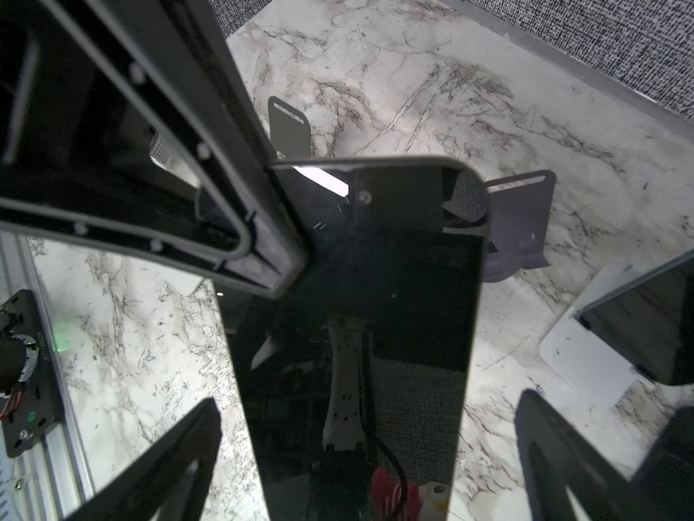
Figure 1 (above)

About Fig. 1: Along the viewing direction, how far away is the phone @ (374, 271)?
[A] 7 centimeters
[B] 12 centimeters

[A] 7 centimeters

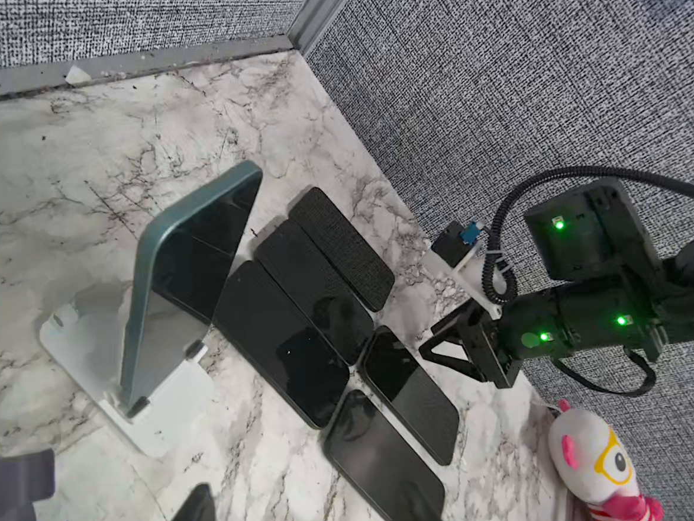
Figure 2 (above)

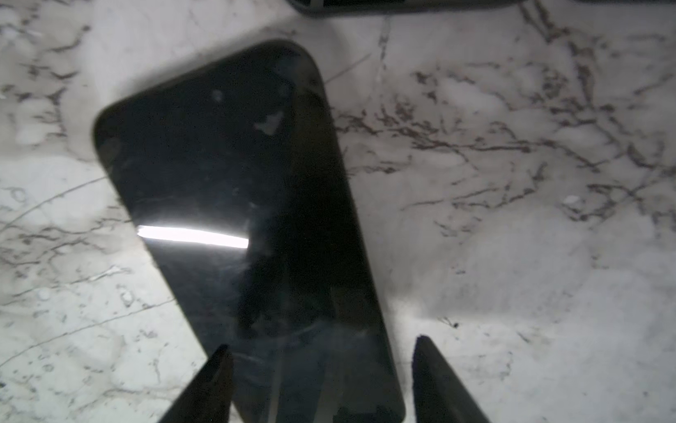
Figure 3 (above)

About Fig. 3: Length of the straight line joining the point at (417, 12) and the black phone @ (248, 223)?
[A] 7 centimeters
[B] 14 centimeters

[A] 7 centimeters

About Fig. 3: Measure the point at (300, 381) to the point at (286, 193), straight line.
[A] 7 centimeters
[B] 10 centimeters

[A] 7 centimeters

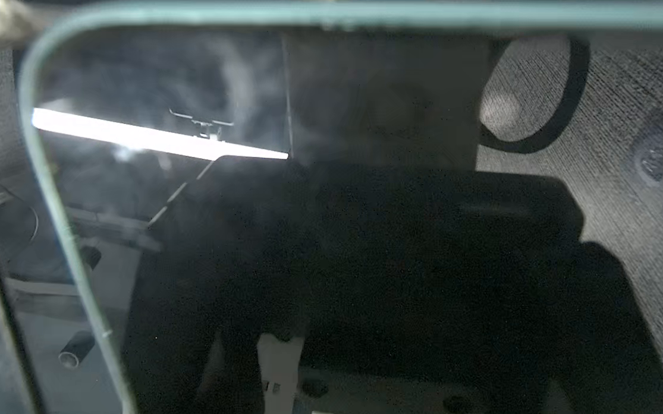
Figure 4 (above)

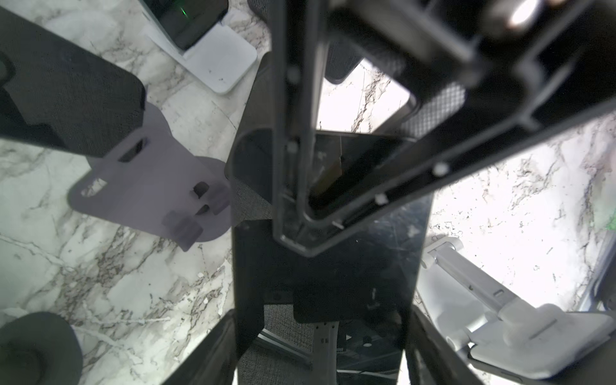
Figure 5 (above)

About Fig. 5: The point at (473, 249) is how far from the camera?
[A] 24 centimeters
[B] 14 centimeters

[A] 24 centimeters

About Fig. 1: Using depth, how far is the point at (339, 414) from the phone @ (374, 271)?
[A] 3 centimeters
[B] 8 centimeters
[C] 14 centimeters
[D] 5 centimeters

[D] 5 centimeters

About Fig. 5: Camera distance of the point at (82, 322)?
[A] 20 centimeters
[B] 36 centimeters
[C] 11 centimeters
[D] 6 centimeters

[A] 20 centimeters

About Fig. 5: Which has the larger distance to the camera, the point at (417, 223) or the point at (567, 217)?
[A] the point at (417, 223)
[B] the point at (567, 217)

[B] the point at (567, 217)

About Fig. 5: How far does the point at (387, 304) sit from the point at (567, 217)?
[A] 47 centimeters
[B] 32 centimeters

[B] 32 centimeters

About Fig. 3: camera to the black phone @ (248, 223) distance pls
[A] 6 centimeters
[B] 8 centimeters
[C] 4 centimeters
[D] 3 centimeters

[B] 8 centimeters

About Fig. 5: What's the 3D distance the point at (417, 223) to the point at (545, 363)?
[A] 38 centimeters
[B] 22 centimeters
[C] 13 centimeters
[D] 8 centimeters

[C] 13 centimeters

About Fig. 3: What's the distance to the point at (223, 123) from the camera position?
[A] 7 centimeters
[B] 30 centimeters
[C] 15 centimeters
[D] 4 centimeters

[A] 7 centimeters

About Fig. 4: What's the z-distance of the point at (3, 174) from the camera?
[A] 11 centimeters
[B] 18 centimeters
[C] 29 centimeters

[A] 11 centimeters

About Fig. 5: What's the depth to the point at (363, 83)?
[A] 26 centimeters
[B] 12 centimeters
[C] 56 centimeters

[A] 26 centimeters

